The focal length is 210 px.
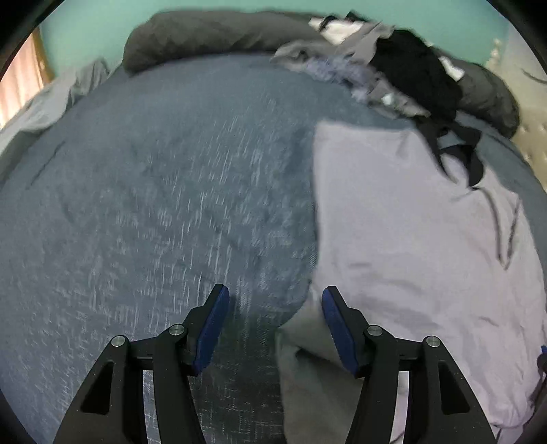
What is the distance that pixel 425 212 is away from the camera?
163 mm

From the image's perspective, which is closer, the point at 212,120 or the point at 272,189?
the point at 272,189

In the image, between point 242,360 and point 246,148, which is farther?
point 246,148

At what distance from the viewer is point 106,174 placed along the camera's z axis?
7.11 inches

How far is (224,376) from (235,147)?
0.652ft

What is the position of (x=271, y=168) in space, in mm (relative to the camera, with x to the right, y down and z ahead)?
(-2, -59, 187)

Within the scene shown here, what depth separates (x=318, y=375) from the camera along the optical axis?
0.104m

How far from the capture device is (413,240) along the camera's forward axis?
14.9 centimetres

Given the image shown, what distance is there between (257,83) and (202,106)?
0.124 metres

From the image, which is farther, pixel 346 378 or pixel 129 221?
pixel 129 221

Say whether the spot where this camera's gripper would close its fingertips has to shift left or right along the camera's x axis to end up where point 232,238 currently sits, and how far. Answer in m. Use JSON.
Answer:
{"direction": "left", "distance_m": 0.029}

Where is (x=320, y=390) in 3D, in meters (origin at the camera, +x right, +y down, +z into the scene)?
(0.028, 0.094, 0.099)

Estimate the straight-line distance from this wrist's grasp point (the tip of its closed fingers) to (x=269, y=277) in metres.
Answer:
0.008

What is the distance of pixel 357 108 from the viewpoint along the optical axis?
0.934ft

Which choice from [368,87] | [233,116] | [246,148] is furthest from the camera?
[368,87]

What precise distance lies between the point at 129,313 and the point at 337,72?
514 millimetres

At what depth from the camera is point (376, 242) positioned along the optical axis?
0.484ft

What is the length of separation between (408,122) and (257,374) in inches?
17.04

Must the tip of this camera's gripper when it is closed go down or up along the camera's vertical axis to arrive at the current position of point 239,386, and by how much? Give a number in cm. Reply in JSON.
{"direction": "down", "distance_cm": 5.5}

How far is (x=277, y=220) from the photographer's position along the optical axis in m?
0.158

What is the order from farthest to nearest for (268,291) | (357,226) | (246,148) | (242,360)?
1. (246,148)
2. (357,226)
3. (268,291)
4. (242,360)

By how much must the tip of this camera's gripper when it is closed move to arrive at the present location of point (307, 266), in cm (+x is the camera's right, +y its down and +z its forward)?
(2.3, -1.2, 1.0)

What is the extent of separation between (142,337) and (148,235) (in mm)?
77

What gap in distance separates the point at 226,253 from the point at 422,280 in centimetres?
14.9

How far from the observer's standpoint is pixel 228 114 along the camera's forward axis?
0.788 feet

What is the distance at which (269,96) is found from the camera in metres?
0.277

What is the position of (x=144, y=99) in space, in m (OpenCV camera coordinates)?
(-0.257, -0.266, 0.299)
